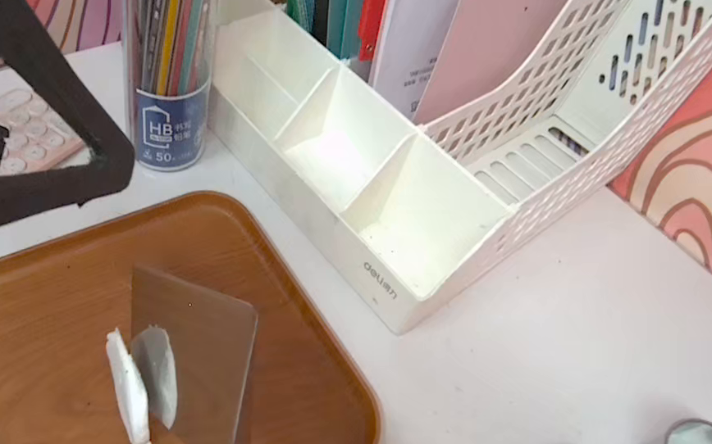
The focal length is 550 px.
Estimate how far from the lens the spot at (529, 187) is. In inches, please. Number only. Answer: 21.9
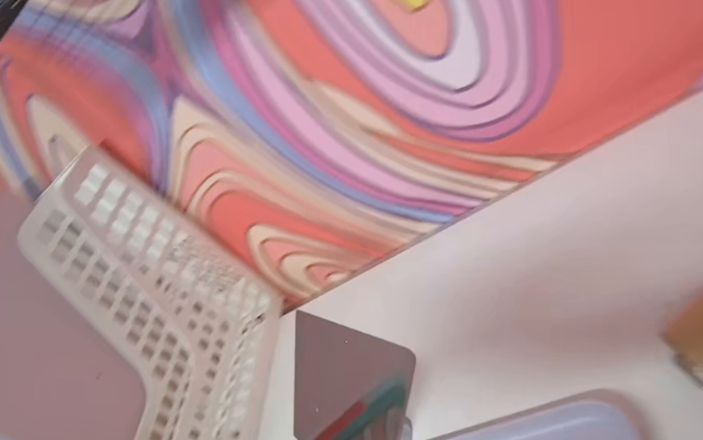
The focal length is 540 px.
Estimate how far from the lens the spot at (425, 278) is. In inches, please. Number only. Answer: 21.7
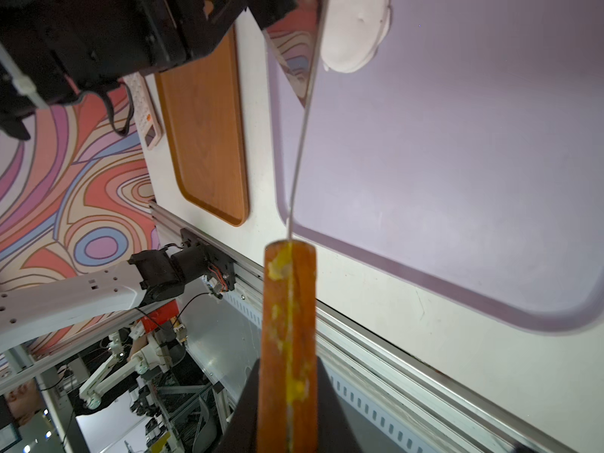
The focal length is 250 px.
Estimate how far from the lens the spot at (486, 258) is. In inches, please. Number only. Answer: 7.6
